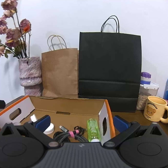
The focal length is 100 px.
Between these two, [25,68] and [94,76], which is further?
[25,68]

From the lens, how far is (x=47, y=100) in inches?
14.32

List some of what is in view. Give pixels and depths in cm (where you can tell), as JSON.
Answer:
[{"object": "green bottle", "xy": [93, 129], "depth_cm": 23.0}, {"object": "jar", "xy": [146, 93], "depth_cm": 34.9}, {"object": "white cap", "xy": [49, 128]}, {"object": "coiled braided cable", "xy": [69, 134]}, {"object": "yellow bear mug", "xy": [156, 110], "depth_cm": 27.1}]

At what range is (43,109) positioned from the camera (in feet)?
1.237

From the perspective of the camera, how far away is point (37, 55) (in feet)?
1.685

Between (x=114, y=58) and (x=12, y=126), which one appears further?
(x=114, y=58)

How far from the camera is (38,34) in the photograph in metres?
0.481

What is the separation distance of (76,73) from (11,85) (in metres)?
0.575

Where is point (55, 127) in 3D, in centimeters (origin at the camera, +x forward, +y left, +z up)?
(28.0, 9.4, -14.0)

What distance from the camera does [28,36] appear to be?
48.9 cm

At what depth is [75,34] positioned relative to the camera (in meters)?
0.451

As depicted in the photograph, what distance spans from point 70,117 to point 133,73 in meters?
0.292

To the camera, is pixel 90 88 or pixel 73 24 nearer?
pixel 90 88

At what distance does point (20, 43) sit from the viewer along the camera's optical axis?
0.375 m

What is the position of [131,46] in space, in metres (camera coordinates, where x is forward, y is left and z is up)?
(0.319, -0.183, 0.148)

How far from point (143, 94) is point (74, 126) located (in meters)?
0.310

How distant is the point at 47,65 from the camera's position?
1.521 ft

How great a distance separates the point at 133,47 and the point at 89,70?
202 millimetres
